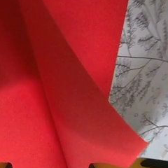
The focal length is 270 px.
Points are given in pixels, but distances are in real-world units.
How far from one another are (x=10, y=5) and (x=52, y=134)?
69 millimetres

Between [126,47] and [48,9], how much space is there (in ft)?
0.226

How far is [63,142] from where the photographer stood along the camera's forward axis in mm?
139

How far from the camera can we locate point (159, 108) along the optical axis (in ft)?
0.773

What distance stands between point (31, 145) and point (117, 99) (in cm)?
7.1

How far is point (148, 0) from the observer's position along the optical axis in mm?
169

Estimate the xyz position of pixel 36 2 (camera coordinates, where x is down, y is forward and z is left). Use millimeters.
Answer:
(-31, 102, 18)

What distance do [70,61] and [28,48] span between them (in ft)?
0.063

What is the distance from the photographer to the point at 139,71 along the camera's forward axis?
0.623 ft

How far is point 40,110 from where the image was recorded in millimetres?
126

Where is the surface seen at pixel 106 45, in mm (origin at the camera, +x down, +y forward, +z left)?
(-20, 148, -11)

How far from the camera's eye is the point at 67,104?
125 mm

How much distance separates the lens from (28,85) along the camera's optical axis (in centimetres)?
11.5

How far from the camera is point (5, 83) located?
106 mm

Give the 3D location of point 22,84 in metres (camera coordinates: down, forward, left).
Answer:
(0.000, 0.112, 0.026)

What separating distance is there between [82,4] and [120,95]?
7.5 centimetres

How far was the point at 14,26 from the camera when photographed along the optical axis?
0.331 feet

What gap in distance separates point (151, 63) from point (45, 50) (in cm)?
10.7
